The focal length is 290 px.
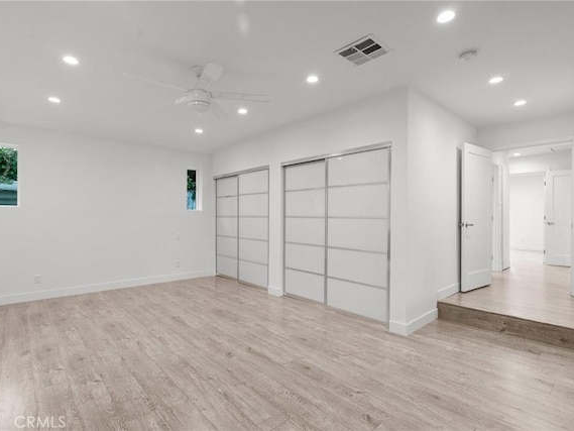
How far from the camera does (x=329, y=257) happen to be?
14.1 ft

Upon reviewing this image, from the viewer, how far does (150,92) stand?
3.46m

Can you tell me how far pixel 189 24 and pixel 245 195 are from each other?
3.80m

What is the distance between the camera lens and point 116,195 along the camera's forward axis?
5498 millimetres

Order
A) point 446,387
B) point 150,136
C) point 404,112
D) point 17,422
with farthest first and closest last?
1. point 150,136
2. point 404,112
3. point 446,387
4. point 17,422

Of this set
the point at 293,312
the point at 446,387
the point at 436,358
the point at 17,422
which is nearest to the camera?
the point at 17,422

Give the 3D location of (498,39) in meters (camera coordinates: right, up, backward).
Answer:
(1.78, 1.48, -2.53)

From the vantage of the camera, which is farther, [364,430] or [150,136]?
[150,136]

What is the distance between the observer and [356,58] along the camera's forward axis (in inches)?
109

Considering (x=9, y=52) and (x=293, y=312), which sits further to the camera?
(x=293, y=312)

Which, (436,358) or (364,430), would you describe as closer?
(364,430)

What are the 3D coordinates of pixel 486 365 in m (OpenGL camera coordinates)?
(1.80, -1.36, -2.71)

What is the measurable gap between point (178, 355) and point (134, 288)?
3.26 m

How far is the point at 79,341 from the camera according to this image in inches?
122

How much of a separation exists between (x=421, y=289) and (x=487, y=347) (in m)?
0.84

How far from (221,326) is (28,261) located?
11.7 ft

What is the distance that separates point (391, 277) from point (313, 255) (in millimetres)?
1336

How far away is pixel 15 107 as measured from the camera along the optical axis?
3.83m

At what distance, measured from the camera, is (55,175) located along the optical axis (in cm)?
487

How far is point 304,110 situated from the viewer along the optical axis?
418 centimetres

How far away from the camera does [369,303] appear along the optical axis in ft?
12.5

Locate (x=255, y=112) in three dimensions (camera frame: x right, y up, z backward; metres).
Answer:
(-0.46, 1.50, -4.26)

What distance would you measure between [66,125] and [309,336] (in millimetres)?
4959
